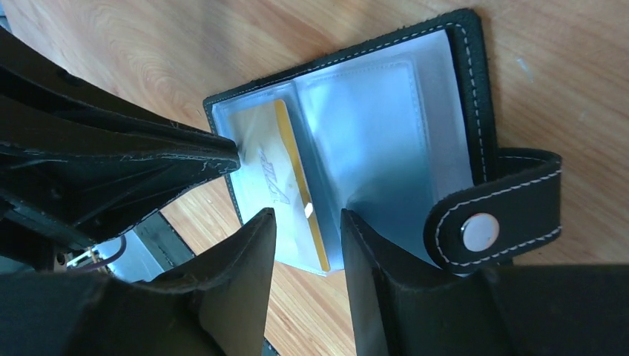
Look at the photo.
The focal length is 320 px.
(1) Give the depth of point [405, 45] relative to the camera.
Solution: approximately 97 millimetres
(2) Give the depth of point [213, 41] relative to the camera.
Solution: approximately 168 millimetres
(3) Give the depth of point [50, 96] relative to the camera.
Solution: approximately 113 millimetres
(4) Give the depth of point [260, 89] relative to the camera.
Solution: approximately 150 millimetres
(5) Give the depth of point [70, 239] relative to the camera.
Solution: approximately 142 millimetres
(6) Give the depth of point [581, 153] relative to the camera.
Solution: approximately 84 millimetres
